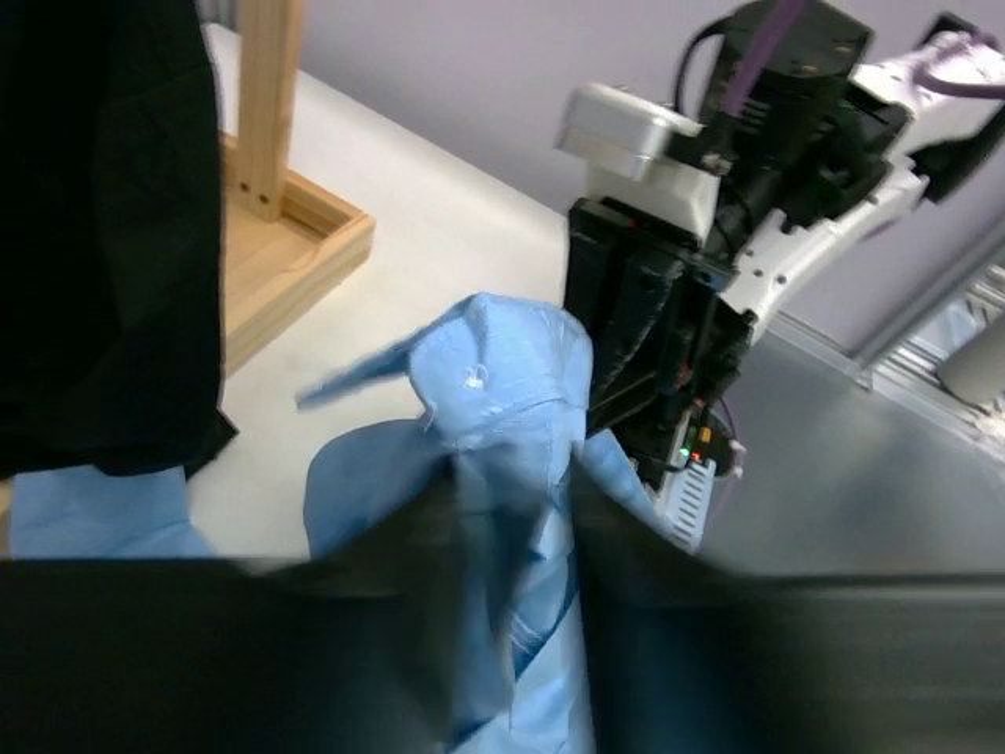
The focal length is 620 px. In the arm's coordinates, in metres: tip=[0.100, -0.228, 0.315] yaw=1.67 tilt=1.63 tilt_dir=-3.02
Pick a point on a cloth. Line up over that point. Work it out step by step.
Cloth: pixel (110, 134)
Where the gripper would land: (514, 456)
Gap right in the picture: about -0.129 m
Gap up in the picture: about 0.088 m
Picture right, in the arm's axes = (cos(yaw), sin(yaw)) = (cos(1.67), sin(1.67)) = (-0.099, 0.995)
Picture up, in the arm's axes = (-sin(yaw), cos(yaw)) = (-0.995, -0.099)
Move = gap right * picture right + gap up * picture up = -0.129 * (-0.099, 0.995) + 0.088 * (-0.995, -0.099) = (-0.075, -0.137) m
New position = tip + move = (0.100, -0.228) + (-0.075, -0.137) = (0.025, -0.365) m
Distance to move = sqrt((-0.075)^2 + (-0.137)^2) = 0.156 m
Already lined up (within 0.02 m)? 0.156 >= 0.02, so no
